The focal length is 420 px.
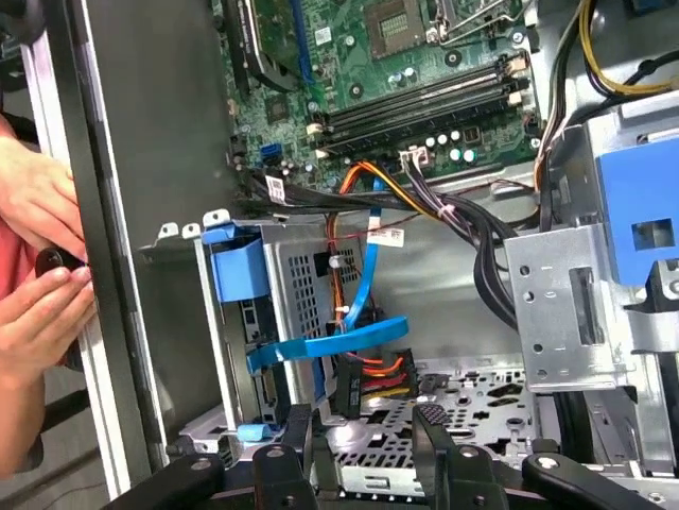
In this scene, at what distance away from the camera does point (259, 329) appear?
0.22 metres

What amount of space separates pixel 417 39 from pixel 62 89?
237mm

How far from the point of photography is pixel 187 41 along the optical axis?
13.33 inches

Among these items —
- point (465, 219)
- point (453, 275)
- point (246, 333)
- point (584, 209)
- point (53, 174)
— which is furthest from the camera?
point (53, 174)

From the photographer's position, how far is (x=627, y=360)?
0.15 metres

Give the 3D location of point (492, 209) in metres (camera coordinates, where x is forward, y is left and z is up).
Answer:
(0.314, -0.116, 0.037)

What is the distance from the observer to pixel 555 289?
0.16 metres

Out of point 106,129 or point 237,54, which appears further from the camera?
point 237,54

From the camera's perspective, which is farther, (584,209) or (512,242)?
(584,209)

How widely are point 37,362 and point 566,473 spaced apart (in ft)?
1.82

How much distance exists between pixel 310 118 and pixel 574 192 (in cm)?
21.5

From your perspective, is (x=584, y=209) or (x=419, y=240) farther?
(x=419, y=240)

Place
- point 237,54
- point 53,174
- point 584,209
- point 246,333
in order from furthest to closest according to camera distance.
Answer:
1. point 53,174
2. point 237,54
3. point 246,333
4. point 584,209

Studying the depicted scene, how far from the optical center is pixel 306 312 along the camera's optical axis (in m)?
0.25

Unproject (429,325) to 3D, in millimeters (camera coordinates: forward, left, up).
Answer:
(343, -75, -54)

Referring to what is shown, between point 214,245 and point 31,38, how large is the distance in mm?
484

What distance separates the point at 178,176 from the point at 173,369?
0.434 feet

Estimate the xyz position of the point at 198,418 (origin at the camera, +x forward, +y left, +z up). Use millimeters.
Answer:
(268, 88, -101)

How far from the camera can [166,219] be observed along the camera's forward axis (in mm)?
276

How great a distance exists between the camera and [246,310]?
22.4 centimetres

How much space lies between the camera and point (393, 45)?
0.32m

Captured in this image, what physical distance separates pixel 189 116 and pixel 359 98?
133 mm

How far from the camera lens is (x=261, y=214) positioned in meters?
0.37
